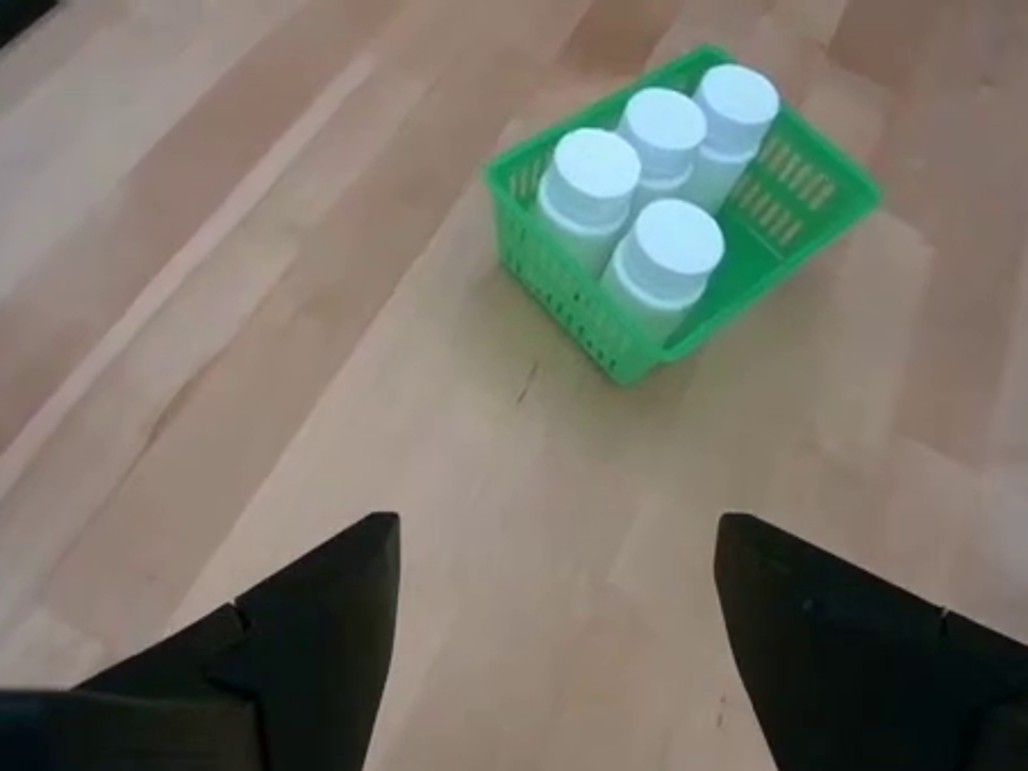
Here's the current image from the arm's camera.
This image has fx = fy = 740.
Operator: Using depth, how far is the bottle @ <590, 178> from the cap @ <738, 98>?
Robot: Estimated: 8.9 cm.
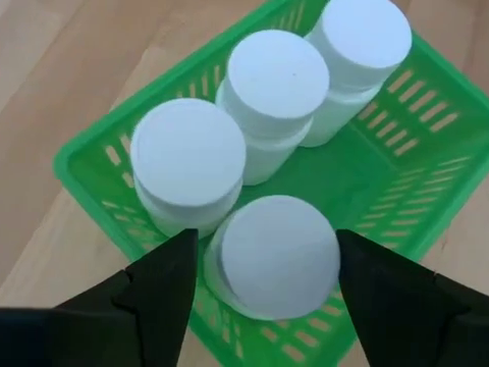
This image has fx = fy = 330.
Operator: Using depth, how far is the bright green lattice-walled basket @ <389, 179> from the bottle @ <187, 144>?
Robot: Estimated: 13.5 cm.
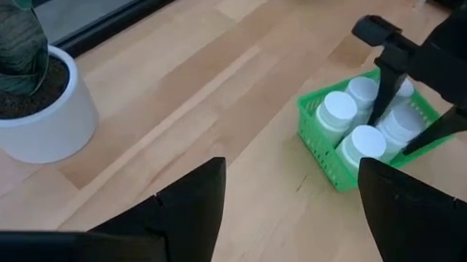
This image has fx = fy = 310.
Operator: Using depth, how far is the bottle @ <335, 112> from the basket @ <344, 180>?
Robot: Estimated: 7.2 cm.
